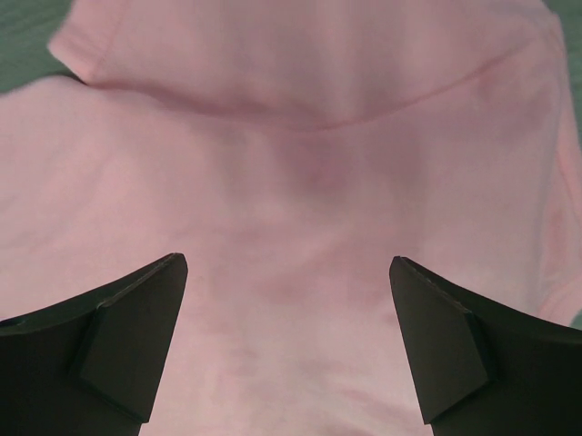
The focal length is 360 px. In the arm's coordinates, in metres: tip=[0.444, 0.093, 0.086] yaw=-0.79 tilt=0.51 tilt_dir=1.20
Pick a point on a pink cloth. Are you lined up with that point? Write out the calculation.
Pink cloth: at (294, 144)
Going straight down, the gripper lands at: (312, 204)
Offset right in the picture ≈ -0.011 m
Offset up in the picture ≈ 0.035 m
Picture right, in the arm's axes = (cos(yaw), sin(yaw)) = (cos(-0.79), sin(-0.79)) = (0.704, -0.710)
Picture up, in the arm's axes = (-sin(yaw), cos(yaw)) = (0.710, 0.704)
Move = offset right * picture right + offset up * picture up = -0.011 * (0.704, -0.710) + 0.035 * (0.710, 0.704) = (0.017, 0.032) m
Target = tip + move = (0.444, 0.093) + (0.017, 0.032) = (0.461, 0.125) m
Length of the move = sqrt(0.017^2 + 0.032^2) = 0.036 m
Lined up (within 0.02 m)? 0.036 >= 0.02, so no
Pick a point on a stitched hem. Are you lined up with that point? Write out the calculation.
Stitched hem: at (82, 44)
Going straight down, the gripper lands at: (312, 204)
Offset right in the picture ≈ -0.131 m
Offset up in the picture ≈ 0.085 m
Picture right, in the arm's axes = (cos(yaw), sin(yaw)) = (cos(-0.79), sin(-0.79)) = (0.704, -0.710)
Picture up, in the arm's axes = (-sin(yaw), cos(yaw)) = (0.710, 0.704)
Move = offset right * picture right + offset up * picture up = -0.131 * (0.704, -0.710) + 0.085 * (0.710, 0.704) = (-0.032, 0.153) m
Target = tip + move = (0.444, 0.093) + (-0.032, 0.153) = (0.412, 0.246) m
Length of the move = sqrt((-0.032)^2 + 0.153^2) = 0.156 m
Lined up (within 0.02 m)? 0.156 >= 0.02, so no
